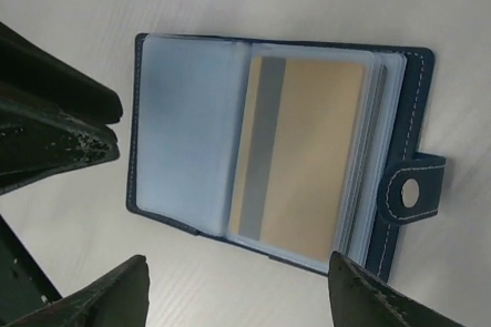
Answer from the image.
In real life, the gold credit card is about 3 in long.
